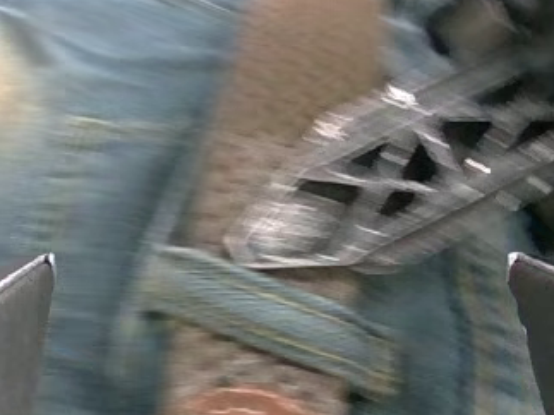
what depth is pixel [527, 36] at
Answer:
13.9 cm
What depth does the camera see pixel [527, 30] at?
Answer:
13.9 cm
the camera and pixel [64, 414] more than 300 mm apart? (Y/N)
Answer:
N
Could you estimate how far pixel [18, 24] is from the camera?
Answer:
24.4 cm
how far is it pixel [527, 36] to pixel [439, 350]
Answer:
6.7 cm
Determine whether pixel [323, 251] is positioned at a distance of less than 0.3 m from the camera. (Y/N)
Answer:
Y
